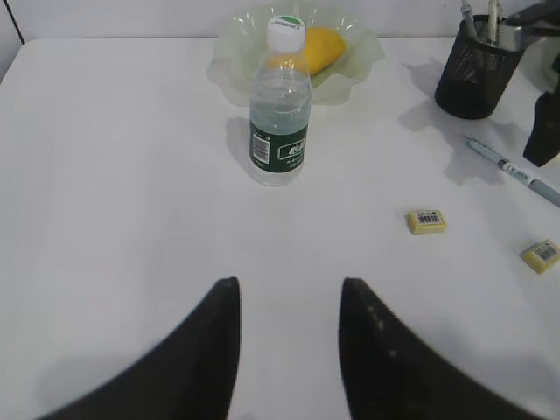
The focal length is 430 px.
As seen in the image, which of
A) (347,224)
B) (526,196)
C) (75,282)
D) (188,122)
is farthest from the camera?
(188,122)

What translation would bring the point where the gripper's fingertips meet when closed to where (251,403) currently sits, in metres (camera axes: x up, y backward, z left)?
(-0.120, -0.201, 0.024)

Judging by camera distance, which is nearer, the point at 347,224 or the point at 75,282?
the point at 75,282

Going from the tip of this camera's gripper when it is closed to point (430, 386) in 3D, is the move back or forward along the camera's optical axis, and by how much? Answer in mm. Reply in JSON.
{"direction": "back", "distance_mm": 50}

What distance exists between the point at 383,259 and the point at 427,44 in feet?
1.375

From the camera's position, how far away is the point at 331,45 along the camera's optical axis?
1.851 ft

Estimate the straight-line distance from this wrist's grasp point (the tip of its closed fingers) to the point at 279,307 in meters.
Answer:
0.260

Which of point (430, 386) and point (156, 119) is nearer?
point (430, 386)

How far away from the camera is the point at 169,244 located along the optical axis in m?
0.409

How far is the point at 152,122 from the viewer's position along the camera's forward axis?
525 mm

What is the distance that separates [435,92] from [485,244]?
250mm

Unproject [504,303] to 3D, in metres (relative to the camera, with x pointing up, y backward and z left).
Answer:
(-0.097, -0.386, -0.199)

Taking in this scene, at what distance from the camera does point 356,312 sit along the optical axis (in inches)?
3.83

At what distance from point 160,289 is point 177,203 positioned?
0.322 feet

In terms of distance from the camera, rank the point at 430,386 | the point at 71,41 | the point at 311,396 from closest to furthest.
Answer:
the point at 430,386 → the point at 311,396 → the point at 71,41

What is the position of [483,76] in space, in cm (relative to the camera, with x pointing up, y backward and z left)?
(13.8, -51.3, -24.0)

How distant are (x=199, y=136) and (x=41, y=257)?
0.689 ft

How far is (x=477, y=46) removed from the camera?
495 millimetres

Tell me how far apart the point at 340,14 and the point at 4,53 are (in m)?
0.473

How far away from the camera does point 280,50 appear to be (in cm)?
36.4

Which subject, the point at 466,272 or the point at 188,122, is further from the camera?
the point at 188,122

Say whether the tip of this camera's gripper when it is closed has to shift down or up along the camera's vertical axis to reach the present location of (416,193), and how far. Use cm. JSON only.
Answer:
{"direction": "up", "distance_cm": 3.5}

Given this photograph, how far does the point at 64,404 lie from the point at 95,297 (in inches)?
3.38

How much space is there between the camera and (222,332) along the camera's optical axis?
9.3 cm

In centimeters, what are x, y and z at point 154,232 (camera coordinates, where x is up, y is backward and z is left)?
(-3.7, -41.8, 12.2)

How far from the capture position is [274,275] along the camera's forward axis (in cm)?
39.3

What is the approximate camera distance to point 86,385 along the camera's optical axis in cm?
32.4
